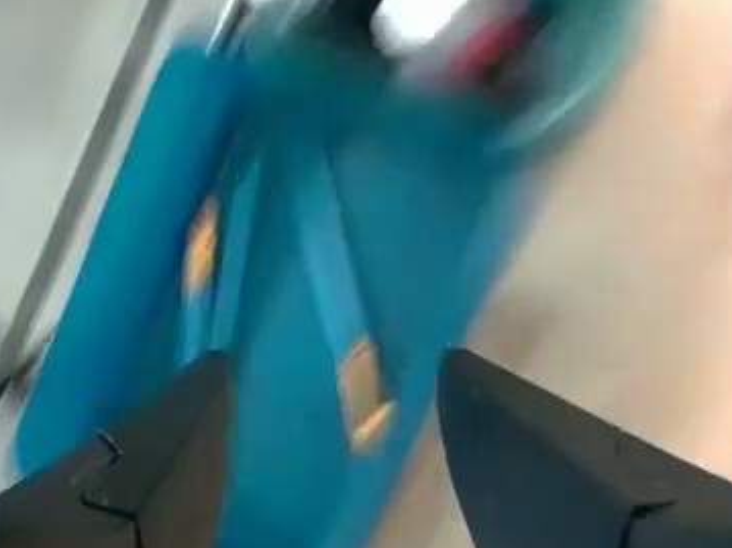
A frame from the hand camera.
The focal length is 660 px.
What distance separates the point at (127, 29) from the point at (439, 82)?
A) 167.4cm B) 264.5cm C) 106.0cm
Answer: A
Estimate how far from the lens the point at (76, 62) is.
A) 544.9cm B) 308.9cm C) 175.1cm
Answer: C
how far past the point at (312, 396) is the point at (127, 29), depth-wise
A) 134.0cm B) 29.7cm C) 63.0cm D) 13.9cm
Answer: A
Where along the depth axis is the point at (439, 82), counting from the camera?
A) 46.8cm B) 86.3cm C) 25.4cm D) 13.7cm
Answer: C
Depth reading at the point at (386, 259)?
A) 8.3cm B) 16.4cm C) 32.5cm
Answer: C
